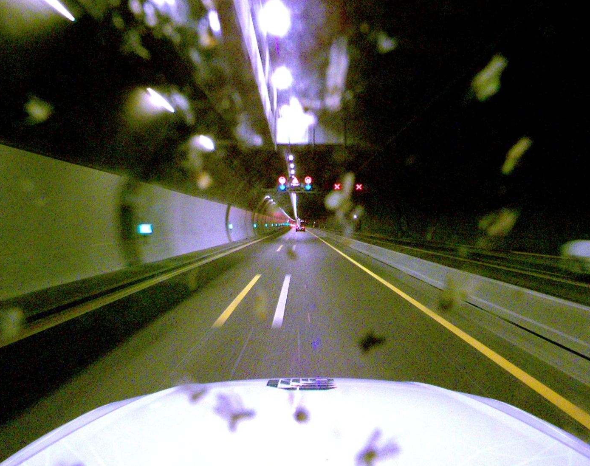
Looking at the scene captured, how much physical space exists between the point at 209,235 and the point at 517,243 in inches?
704

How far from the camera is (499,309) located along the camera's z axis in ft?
21.7

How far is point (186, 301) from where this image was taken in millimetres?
8297

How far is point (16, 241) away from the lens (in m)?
8.72

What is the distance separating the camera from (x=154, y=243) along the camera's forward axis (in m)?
16.8

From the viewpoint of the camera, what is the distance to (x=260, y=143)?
19518 millimetres

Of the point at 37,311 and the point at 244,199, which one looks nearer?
the point at 37,311

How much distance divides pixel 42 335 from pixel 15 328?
0.73 m

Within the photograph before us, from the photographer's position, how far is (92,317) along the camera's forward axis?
22.7 ft

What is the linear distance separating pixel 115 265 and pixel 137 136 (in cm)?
409

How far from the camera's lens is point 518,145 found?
17.7 m

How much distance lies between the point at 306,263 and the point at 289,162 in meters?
25.1

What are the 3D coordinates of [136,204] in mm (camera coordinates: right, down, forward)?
(-5853, -1048, 15093)

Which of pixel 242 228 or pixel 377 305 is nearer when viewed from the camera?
pixel 377 305

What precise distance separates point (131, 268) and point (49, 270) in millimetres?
3909

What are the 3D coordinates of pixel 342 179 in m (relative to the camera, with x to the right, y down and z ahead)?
(5.12, -5.96, 45.56)

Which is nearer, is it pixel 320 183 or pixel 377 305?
pixel 377 305

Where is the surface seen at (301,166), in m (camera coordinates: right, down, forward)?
(0.66, -7.38, 46.12)

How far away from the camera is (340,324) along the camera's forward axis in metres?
6.25

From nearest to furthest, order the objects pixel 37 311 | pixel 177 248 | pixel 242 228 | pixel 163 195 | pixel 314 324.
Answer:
pixel 314 324
pixel 37 311
pixel 163 195
pixel 177 248
pixel 242 228

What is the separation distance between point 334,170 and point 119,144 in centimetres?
2987

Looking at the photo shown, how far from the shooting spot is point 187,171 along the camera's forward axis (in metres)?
19.7

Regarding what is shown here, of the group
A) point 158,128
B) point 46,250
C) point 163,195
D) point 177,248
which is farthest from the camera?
point 177,248
